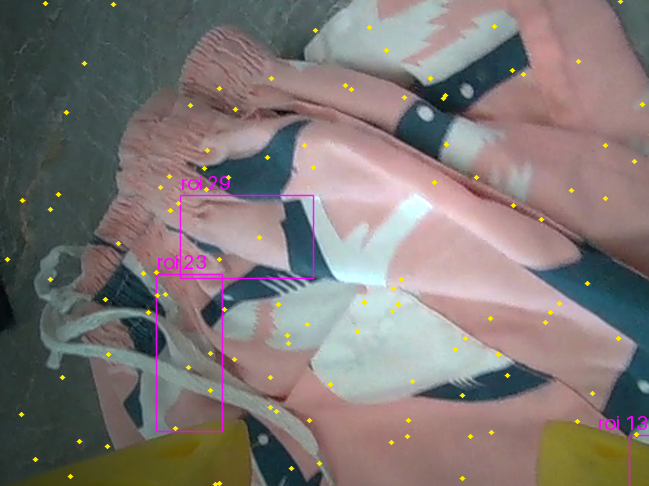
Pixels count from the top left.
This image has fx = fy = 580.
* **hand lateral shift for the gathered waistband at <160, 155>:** 7 cm to the left.
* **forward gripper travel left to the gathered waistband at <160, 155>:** 9 cm.
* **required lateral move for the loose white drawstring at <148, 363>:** Left.
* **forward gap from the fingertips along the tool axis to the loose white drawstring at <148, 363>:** 10 cm.
